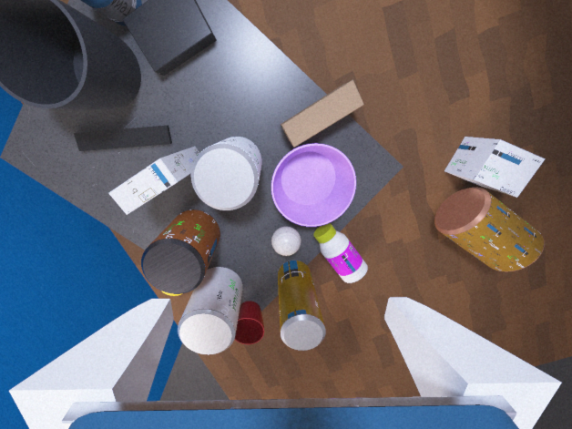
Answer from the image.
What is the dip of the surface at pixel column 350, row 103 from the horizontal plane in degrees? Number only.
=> 0
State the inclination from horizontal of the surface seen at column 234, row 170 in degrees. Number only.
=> 0
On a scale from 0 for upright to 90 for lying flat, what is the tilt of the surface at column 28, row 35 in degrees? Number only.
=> 2
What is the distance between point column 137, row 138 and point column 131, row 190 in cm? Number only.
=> 13.0
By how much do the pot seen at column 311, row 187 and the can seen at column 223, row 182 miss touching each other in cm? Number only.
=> 1.6
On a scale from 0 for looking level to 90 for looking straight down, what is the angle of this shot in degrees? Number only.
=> 70
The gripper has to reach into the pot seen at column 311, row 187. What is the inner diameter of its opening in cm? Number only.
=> 10.1
